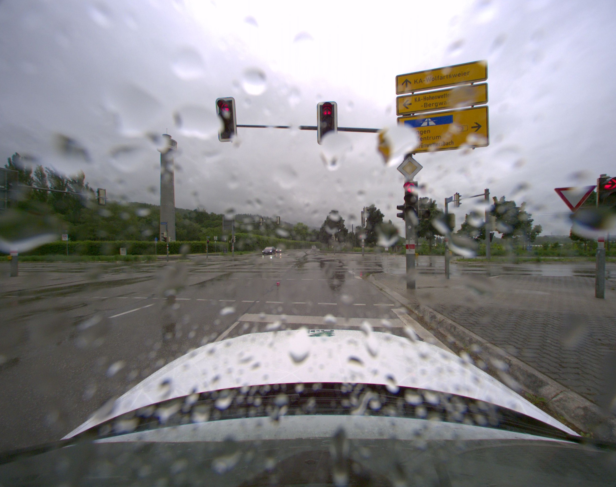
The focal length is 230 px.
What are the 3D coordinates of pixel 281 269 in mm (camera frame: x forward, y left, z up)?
(14237, 1938, -1657)

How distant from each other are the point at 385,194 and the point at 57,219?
115223mm

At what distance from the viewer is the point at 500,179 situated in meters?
6.87

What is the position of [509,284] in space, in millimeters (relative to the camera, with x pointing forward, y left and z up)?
(8184, -7014, -1490)

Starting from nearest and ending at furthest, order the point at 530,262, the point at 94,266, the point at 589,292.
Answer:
the point at 589,292, the point at 530,262, the point at 94,266

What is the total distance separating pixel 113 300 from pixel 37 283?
332 inches

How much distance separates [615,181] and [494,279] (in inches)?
181

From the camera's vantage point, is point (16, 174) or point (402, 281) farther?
point (16, 174)

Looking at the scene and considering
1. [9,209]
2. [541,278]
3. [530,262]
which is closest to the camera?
[541,278]

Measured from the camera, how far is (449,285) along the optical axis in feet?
26.7

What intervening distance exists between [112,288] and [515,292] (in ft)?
45.3

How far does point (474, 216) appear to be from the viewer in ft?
163

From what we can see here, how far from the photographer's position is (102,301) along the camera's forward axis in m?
6.55

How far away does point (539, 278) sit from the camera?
9.19m

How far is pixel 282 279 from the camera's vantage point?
10360 mm

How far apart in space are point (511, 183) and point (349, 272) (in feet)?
24.2

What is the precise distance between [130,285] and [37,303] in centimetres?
283

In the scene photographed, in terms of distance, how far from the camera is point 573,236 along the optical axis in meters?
45.9

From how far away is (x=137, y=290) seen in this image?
26.2 ft

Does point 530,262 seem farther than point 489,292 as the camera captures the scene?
Yes

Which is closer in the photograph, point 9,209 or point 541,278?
point 541,278

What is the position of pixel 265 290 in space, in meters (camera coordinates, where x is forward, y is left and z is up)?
(7.56, 1.54, -1.58)

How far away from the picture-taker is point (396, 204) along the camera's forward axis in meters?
7.87
